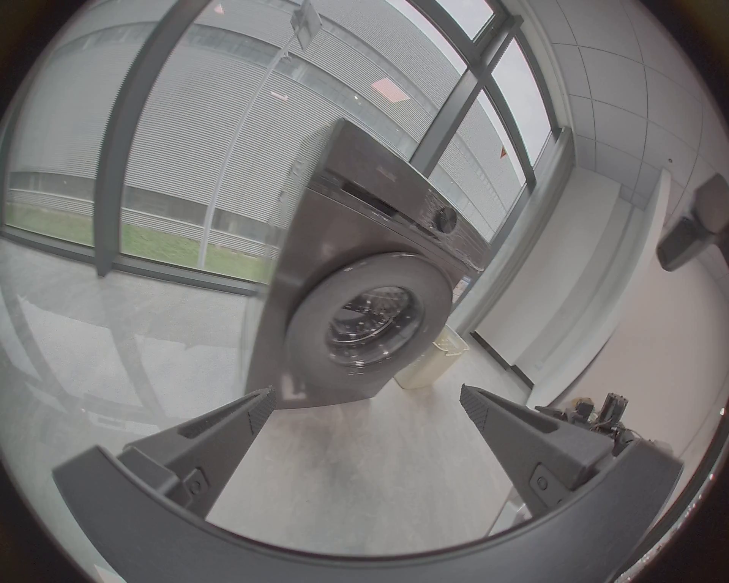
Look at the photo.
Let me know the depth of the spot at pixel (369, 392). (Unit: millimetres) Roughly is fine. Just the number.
818

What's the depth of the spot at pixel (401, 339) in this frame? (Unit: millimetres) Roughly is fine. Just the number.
647

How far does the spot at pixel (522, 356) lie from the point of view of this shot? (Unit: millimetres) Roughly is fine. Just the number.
2116

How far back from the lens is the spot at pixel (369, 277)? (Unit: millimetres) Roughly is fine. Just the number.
406

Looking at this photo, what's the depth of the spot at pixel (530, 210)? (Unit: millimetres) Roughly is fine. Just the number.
1621

